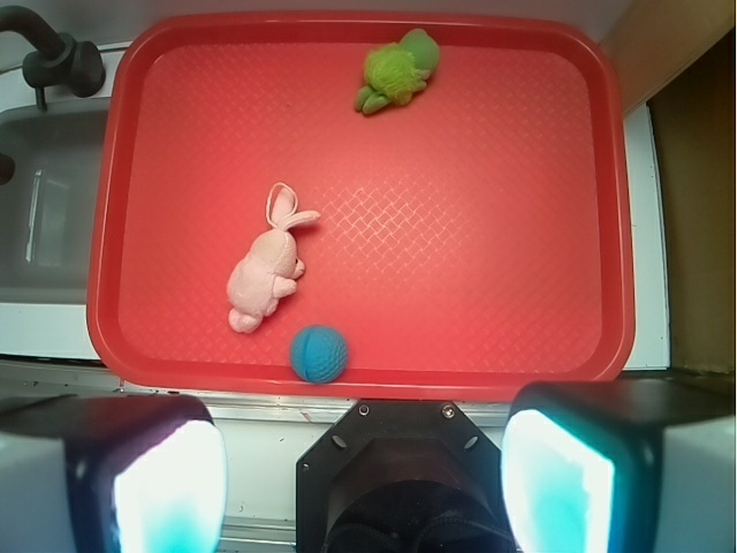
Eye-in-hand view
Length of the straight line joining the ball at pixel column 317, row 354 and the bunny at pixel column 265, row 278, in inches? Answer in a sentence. The ball at pixel column 317, row 354 and the bunny at pixel column 265, row 278 sit about 2.7 in from each other.
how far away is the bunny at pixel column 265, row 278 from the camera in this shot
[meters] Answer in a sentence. The camera is separated from the bunny at pixel column 265, row 278 by 0.282 m.
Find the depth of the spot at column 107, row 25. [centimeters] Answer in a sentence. Measured from the camera, the spot at column 107, row 25 is 32.2 cm away.
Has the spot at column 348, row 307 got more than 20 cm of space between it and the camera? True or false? True
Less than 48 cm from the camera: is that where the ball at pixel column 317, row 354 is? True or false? True
